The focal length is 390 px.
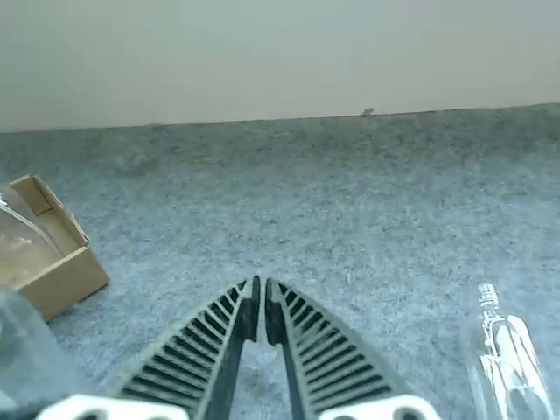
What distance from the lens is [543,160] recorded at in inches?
14.23

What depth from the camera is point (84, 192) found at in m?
0.414

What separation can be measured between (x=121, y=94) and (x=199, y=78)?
107mm

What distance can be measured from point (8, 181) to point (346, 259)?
40.0 cm

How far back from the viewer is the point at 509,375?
0.730 ft

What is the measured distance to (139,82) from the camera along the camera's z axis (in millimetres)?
477

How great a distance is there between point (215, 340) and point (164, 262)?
0.781 ft

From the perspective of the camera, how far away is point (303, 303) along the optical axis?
0.115 meters

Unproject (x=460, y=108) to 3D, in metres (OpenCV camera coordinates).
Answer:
(0.192, -0.116, 0.446)

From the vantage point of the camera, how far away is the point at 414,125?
16.91 inches

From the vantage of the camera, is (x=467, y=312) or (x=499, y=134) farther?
(x=499, y=134)

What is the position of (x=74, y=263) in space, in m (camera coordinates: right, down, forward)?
(-0.154, 0.038, 0.282)

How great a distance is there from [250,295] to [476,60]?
1.314 ft

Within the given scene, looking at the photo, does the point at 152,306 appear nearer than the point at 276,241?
Yes

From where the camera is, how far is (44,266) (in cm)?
33.1

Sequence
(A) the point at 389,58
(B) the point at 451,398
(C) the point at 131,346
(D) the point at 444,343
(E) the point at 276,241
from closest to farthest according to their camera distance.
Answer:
(B) the point at 451,398
(D) the point at 444,343
(C) the point at 131,346
(E) the point at 276,241
(A) the point at 389,58

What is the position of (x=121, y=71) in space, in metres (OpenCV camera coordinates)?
(-0.201, -0.166, 0.470)

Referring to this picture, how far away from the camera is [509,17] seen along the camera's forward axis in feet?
1.248

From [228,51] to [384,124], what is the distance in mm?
191

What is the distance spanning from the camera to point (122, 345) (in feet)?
0.885

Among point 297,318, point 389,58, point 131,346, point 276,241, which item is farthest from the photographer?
point 389,58

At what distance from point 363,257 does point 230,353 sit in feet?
0.700
